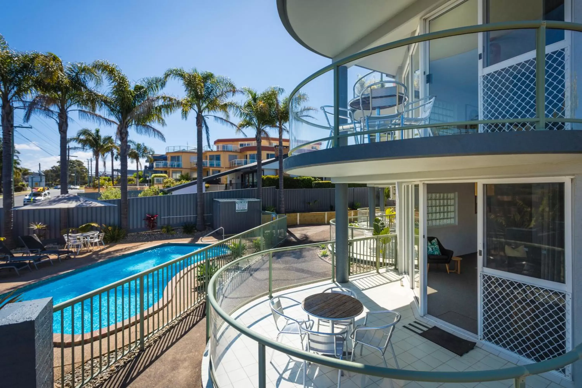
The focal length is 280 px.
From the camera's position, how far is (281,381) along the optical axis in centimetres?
356

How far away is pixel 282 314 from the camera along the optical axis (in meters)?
3.88

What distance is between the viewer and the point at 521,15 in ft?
13.4

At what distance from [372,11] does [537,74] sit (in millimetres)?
4437

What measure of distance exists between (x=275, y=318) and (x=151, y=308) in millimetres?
3940

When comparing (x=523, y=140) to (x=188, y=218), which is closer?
(x=523, y=140)

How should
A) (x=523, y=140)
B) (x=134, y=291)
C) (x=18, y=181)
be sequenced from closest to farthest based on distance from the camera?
(x=523, y=140) → (x=134, y=291) → (x=18, y=181)

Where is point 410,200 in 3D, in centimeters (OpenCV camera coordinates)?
(290, 16, 666)

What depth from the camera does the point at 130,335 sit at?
15.4ft

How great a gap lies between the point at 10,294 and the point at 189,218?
1487 cm

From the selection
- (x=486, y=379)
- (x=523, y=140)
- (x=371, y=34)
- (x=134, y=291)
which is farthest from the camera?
(x=134, y=291)

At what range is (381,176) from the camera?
20.6ft

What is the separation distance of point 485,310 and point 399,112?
3.40 m

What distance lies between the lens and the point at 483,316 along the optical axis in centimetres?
438

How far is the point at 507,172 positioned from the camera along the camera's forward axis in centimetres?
386

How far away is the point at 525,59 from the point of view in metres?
3.34

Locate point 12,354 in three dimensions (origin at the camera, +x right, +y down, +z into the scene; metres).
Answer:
(-2.48, 1.43, 2.45)

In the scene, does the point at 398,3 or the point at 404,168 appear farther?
the point at 398,3

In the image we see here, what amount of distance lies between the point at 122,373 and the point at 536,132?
5.88 m

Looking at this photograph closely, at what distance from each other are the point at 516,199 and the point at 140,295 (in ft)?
19.7

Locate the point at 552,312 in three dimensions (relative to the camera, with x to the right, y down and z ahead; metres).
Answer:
(3.40, 1.54, 3.58)

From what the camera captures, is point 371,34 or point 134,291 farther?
point 134,291

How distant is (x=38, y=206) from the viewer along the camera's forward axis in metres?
10.9
